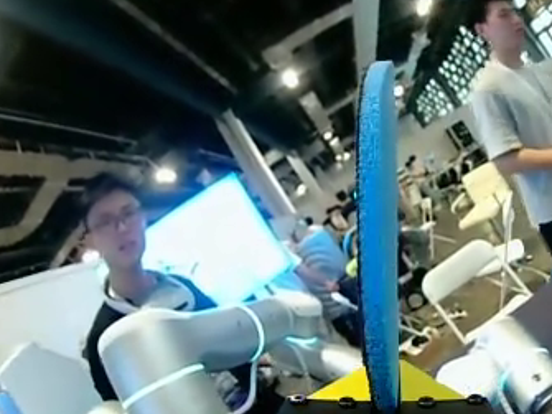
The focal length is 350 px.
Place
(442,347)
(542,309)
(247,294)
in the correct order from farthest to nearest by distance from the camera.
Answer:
(442,347) > (247,294) > (542,309)

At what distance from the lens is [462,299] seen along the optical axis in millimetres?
2715

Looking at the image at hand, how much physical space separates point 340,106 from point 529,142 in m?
6.593

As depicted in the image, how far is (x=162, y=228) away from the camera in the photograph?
75.69 inches

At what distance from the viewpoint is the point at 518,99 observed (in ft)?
3.180

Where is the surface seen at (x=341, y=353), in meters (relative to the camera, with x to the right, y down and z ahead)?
(0.117, 0.285, 0.625)

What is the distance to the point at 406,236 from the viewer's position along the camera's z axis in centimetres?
347.6

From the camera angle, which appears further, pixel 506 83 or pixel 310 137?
pixel 310 137

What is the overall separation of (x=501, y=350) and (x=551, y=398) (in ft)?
0.411

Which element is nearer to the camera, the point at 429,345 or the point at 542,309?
the point at 542,309

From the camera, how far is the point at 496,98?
1.010 meters

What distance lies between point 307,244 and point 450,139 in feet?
15.788

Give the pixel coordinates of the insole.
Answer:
(378, 244)

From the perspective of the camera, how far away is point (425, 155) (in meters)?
6.390

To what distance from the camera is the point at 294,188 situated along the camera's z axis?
716.6cm

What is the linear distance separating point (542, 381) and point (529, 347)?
74mm

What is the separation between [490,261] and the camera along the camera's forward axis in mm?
1491

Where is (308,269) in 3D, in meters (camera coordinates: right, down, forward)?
(0.284, 0.551, 3.033)
